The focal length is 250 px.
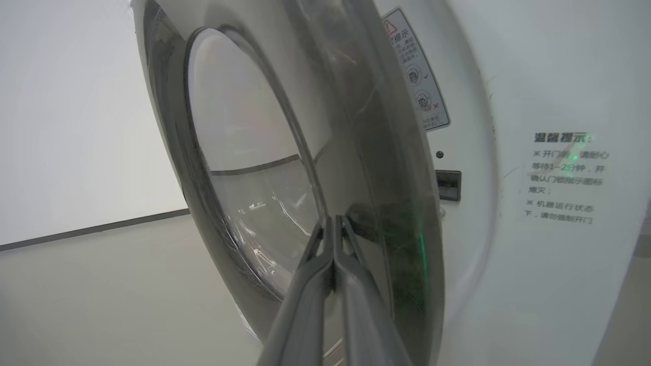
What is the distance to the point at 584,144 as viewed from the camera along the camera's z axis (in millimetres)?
114

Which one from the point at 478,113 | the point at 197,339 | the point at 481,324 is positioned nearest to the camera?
the point at 478,113

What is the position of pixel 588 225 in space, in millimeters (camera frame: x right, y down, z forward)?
(135, 23, 122)

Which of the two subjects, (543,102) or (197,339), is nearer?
(543,102)

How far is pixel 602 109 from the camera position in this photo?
106 millimetres

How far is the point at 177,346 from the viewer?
66.8 cm

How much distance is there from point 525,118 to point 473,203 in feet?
0.223

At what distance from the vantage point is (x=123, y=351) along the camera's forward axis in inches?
26.52

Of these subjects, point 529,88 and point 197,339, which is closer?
point 529,88

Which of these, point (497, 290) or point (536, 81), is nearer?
point (536, 81)

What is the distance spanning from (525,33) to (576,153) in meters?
0.063

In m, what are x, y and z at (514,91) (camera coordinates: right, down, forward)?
(0.098, -0.046, 0.125)

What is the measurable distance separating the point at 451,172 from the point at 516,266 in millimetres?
71

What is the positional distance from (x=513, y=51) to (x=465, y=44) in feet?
0.085

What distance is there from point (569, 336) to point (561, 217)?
0.268 feet

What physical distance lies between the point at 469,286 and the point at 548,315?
0.049 m

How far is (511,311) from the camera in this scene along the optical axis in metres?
0.164

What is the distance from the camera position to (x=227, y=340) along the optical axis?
663 millimetres

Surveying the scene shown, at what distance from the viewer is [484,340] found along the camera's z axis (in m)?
0.185

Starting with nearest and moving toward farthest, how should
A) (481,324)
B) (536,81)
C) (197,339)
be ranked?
(536,81) → (481,324) → (197,339)

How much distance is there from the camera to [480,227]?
175mm

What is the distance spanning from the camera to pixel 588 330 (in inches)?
5.37

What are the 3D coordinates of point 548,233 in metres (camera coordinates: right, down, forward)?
(0.125, 0.030, 0.135)
